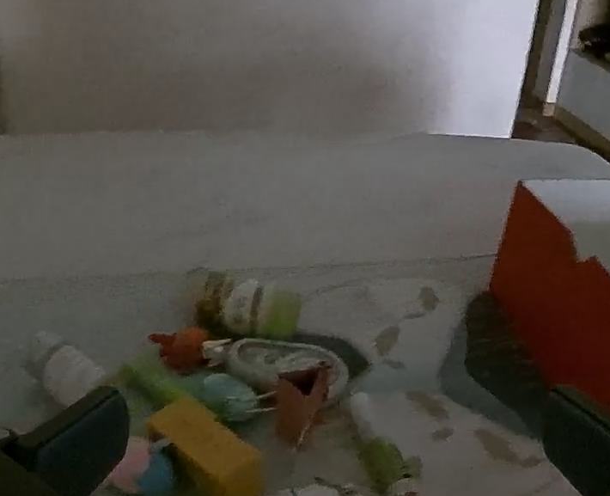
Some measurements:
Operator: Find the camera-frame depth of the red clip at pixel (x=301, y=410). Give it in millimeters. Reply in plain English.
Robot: The red clip at pixel (x=301, y=410) lies at roughly 367 millimeters from the camera.
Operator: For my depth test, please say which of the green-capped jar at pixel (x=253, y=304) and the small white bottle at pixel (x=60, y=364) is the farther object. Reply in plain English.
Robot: Comparing how far the green-capped jar at pixel (x=253, y=304) and the small white bottle at pixel (x=60, y=364) are from the camera, the farther is the green-capped jar.
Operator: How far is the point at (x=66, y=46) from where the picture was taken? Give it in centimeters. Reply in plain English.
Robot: From where the picture was taken, the point at (x=66, y=46) is about 126.5 centimeters away.
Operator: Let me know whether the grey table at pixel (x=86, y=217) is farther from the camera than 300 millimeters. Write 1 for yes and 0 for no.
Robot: 1
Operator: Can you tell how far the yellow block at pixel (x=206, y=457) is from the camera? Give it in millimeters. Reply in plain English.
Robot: From the lens, the yellow block at pixel (x=206, y=457) is about 332 millimeters away.
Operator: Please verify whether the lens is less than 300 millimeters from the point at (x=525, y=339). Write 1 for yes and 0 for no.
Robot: 0
